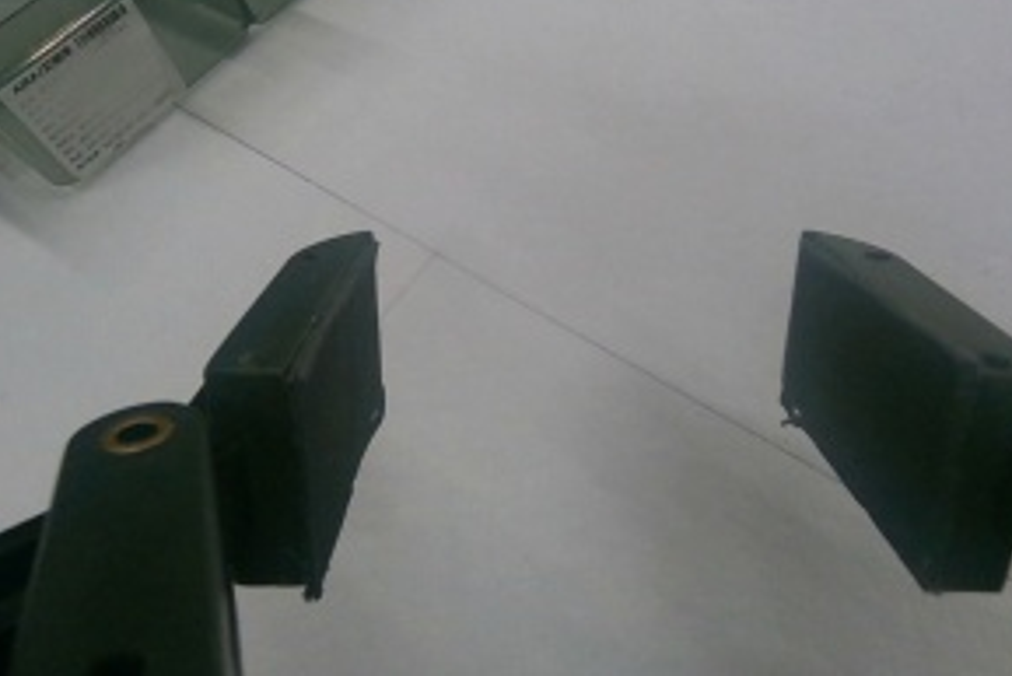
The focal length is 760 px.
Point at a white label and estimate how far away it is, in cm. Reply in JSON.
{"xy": [89, 96], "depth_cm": 17.1}
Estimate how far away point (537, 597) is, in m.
0.12
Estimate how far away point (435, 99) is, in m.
0.18
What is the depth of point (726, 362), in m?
0.14
